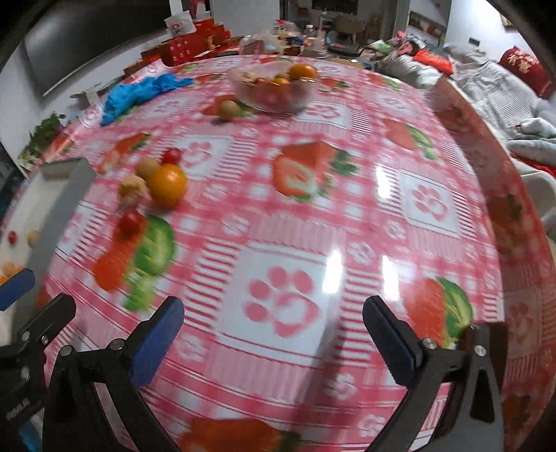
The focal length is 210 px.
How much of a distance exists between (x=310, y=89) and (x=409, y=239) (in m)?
0.201

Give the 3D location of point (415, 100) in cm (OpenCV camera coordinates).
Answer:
(29.8, -28.6, 30.2)

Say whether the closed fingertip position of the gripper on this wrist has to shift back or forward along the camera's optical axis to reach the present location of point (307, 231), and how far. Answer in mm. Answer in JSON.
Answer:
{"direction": "forward", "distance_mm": 27}

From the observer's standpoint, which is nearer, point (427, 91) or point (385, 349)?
point (385, 349)

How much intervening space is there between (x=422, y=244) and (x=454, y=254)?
0.137 ft

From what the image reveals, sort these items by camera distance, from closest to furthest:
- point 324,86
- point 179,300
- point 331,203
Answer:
point 179,300 < point 331,203 < point 324,86

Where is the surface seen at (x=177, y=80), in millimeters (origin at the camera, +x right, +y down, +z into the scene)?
(-220, -363, 359)

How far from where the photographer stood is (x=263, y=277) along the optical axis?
0.458 feet

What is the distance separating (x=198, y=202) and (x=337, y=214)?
11.5cm

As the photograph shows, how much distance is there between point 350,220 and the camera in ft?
0.526

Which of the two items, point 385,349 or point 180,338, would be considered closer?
point 385,349

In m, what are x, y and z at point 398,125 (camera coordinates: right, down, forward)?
(0.183, -0.163, 0.239)

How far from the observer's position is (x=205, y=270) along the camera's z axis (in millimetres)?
143

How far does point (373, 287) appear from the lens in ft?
0.439

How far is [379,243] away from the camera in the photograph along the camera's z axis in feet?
0.493

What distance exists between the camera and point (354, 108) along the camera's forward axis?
25.6cm

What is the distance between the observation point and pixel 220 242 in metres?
0.154

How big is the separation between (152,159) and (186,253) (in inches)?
4.19

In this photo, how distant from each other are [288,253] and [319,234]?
28mm

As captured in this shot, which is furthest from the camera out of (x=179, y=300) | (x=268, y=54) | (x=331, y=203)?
(x=268, y=54)

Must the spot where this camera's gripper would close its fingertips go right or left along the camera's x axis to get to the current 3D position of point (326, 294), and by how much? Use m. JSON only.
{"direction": "right", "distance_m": 0.034}

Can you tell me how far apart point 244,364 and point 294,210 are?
0.380ft

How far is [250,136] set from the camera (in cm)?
21.7

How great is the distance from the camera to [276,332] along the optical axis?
121 mm

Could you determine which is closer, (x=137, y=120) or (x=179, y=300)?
(x=179, y=300)

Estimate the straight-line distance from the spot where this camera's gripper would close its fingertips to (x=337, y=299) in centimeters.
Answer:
4.1

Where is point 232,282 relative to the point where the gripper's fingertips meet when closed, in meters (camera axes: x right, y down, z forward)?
(-0.028, -0.007, 0.009)
